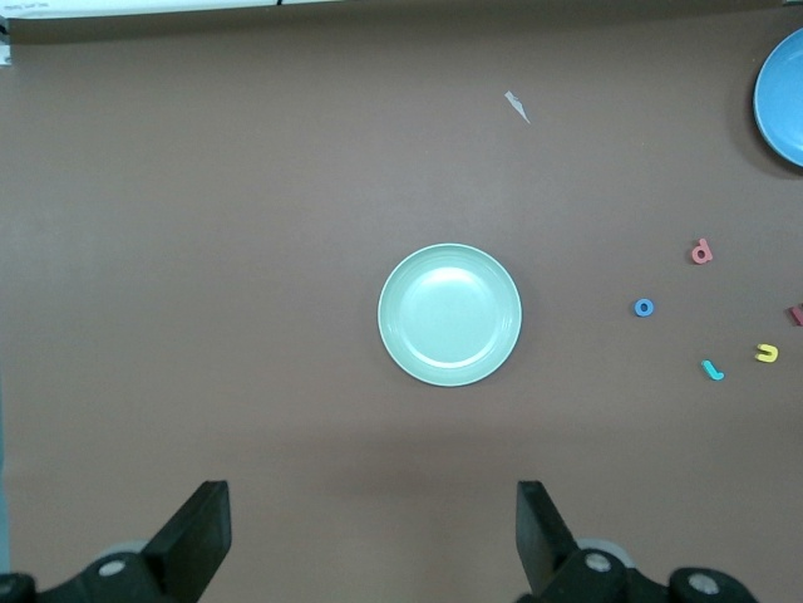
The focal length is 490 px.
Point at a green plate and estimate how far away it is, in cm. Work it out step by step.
Location: (449, 304)
Edges: (399, 264), (499, 365)
Span in pixels = sqrt((499 - 399)**2 + (365 - 264)**2) = 142 px
Actual span ~ 19.6 cm
Distance from the camera = focal length * actual span / span in pixels = 490 * 19.6 / 142 = 67.6 cm
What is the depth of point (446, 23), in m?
0.690
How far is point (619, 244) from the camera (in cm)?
68.1
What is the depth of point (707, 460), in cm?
67.9
